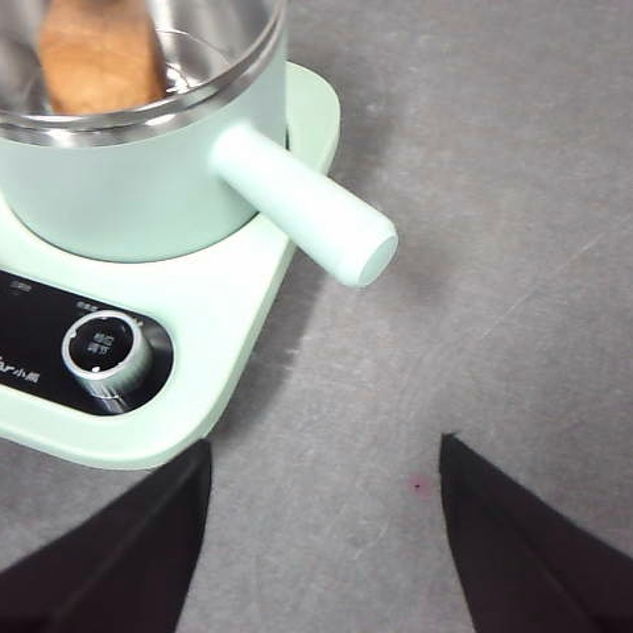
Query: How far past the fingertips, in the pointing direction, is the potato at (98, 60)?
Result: roughly 6.4 in
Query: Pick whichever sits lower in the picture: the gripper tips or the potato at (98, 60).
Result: the gripper tips
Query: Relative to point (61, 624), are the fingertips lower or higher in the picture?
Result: higher
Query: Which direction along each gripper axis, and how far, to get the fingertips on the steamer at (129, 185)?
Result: left 3.2 in, up 1.3 in, forward 5.8 in
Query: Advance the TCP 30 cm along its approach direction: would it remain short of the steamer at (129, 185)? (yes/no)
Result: no
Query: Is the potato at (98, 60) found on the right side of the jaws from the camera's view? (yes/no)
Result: no
